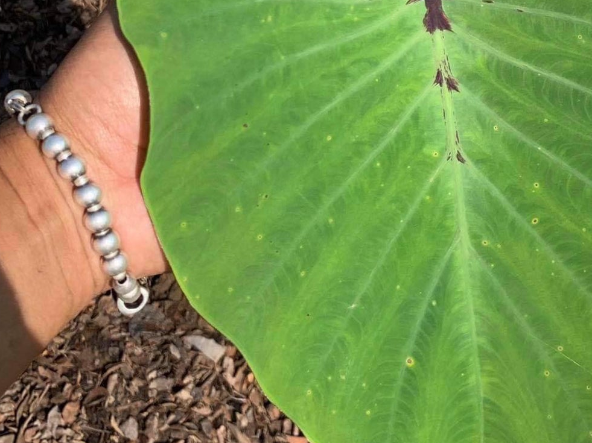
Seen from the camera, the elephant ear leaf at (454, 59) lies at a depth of 35.6 cm.
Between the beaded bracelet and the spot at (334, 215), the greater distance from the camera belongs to the beaded bracelet.
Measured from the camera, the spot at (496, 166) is 34.7 cm away.
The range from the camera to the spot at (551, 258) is 33.8 cm.
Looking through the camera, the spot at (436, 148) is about 34.7 cm away.
